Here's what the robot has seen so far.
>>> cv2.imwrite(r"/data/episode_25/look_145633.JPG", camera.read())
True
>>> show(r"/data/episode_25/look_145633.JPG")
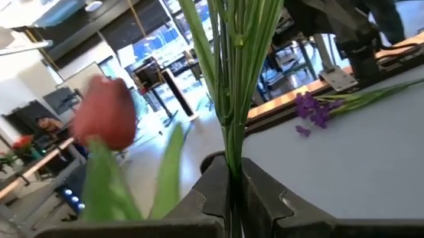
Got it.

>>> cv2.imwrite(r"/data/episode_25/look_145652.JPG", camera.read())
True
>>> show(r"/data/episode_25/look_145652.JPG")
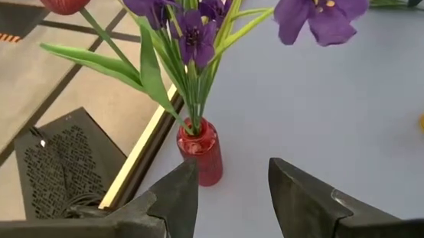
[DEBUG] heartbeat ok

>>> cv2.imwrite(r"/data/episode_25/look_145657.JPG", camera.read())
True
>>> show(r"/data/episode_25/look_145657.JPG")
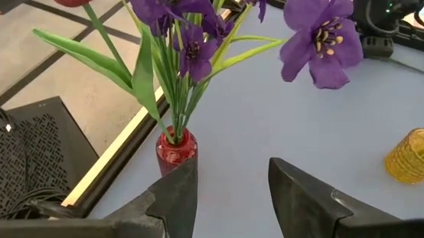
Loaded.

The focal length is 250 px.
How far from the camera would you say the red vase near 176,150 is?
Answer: 1 ft.
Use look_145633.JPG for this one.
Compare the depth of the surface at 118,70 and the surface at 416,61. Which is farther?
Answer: The surface at 118,70.
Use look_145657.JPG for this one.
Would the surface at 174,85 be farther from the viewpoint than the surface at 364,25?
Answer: No.
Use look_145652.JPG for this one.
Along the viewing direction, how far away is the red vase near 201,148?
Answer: 1 ft.
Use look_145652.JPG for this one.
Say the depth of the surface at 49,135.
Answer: 3 ft.
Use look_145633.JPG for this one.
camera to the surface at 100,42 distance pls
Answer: 16 ft.
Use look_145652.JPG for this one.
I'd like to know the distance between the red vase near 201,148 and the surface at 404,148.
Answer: 1 ft.
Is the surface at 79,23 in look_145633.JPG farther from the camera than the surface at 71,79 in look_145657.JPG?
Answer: Yes.
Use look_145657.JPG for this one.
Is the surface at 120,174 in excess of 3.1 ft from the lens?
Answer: No.
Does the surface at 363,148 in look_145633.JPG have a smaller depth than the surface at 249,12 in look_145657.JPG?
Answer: Yes.
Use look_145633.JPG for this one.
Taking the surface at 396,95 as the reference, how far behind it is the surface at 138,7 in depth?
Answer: 14 ft.
